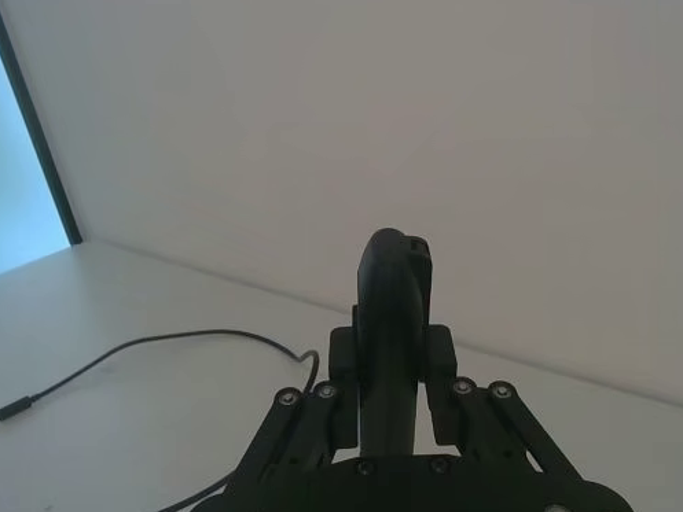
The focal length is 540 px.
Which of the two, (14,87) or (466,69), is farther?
(14,87)

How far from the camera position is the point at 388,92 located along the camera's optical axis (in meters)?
0.484

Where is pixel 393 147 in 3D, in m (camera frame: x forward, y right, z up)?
(0.505, 0.049, 0.102)

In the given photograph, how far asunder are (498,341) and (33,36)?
0.820 metres

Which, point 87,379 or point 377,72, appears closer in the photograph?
point 377,72

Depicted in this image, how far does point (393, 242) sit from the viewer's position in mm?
162

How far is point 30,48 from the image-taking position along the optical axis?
864 mm

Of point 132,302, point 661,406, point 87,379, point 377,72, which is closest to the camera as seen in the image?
point 661,406

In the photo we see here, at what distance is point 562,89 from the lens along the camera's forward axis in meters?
0.386

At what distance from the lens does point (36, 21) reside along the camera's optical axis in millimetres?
821

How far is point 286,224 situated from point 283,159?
82mm

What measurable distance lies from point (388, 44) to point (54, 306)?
56.5 cm

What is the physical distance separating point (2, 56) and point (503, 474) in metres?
1.054

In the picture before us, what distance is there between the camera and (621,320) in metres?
0.431

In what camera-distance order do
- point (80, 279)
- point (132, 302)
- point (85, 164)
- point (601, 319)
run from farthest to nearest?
point (85, 164), point (80, 279), point (132, 302), point (601, 319)

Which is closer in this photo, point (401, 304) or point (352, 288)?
point (401, 304)

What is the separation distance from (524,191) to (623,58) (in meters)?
0.125

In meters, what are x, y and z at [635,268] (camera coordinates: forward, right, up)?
(0.406, 0.228, -0.010)

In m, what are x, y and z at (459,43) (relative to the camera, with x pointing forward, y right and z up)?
(0.422, 0.094, 0.170)

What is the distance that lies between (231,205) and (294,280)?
129 mm

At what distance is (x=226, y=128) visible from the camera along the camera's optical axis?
64.9 cm

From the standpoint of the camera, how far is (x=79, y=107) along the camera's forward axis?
2.784 feet

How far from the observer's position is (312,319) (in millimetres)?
630
